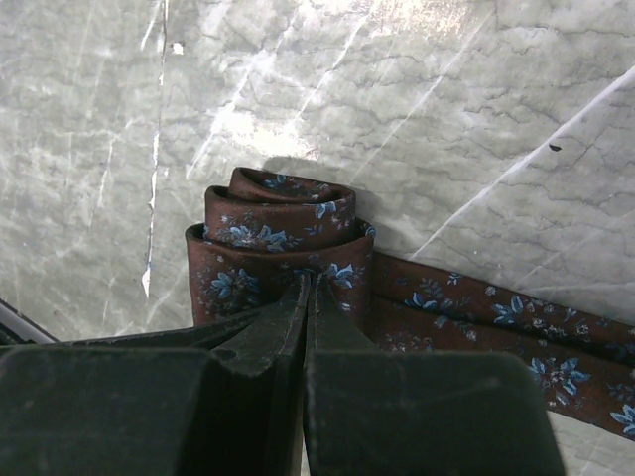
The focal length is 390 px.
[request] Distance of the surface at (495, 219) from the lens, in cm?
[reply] Depth: 14.3 cm.
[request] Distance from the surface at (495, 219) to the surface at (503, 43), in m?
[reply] Estimated: 0.059 m.
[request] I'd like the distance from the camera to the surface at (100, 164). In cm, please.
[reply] Estimated at 22.4 cm.
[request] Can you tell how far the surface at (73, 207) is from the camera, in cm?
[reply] Estimated at 24.9 cm.
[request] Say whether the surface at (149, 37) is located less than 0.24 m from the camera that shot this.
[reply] yes
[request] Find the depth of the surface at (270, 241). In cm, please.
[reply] It's 14.4 cm away.
